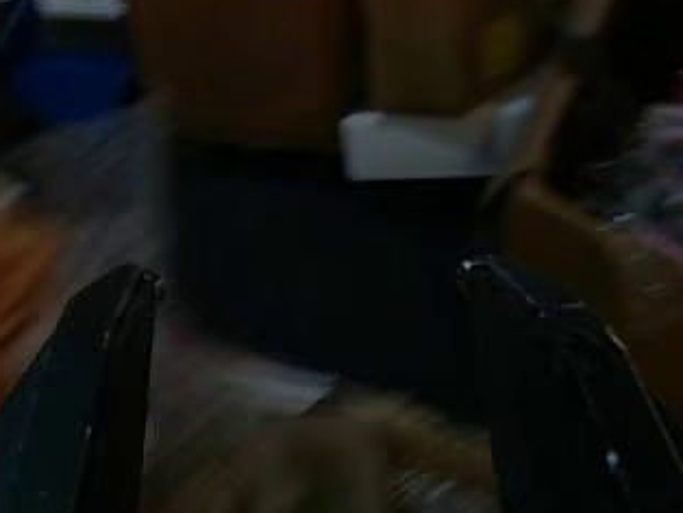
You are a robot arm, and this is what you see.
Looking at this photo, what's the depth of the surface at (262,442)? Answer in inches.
12.4 inches.
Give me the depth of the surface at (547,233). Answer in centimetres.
65.7 centimetres.
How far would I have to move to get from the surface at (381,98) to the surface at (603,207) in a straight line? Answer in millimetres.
392 millimetres.
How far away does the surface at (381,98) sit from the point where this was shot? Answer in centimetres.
99.3 centimetres.
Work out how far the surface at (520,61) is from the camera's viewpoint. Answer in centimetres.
98.2 centimetres.
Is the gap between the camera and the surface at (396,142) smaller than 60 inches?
Yes.
